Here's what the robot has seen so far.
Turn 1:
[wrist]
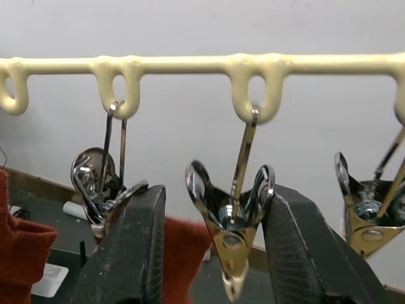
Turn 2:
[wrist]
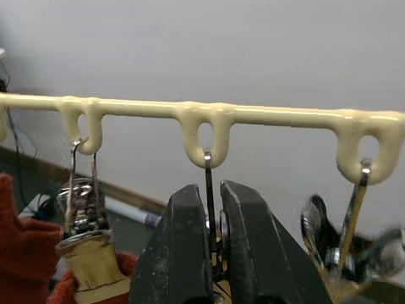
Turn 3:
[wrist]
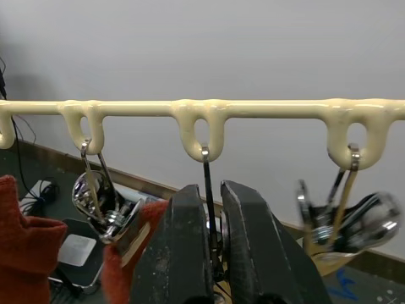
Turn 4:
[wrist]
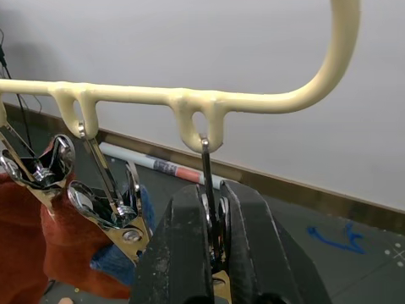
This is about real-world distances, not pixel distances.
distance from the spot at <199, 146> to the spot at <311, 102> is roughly 1.4 in
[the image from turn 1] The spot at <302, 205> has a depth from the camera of 3.2 in.
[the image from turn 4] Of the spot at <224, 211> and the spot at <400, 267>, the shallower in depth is the spot at <224, 211>.
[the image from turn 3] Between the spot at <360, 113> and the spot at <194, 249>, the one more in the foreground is the spot at <194, 249>.
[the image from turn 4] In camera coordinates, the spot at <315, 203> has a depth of 43.4 in.
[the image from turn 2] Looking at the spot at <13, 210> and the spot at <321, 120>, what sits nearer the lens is the spot at <321, 120>.
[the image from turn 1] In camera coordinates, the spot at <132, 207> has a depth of 3.2 in.
